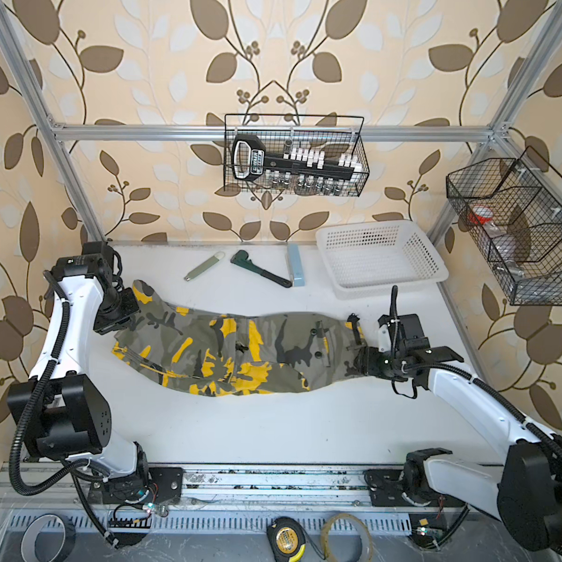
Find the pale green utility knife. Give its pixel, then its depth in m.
(210, 262), 1.170 m
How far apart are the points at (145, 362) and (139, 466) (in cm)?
23.4
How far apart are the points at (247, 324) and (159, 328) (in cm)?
25.5
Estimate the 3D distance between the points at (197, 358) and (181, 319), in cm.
12.7
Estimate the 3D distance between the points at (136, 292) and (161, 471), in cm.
42.4
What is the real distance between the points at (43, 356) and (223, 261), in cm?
76.1
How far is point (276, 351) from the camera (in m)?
0.942
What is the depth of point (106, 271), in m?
0.602
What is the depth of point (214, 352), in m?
0.938
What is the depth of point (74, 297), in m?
0.526
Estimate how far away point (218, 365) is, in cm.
91.6
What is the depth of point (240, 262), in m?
1.166
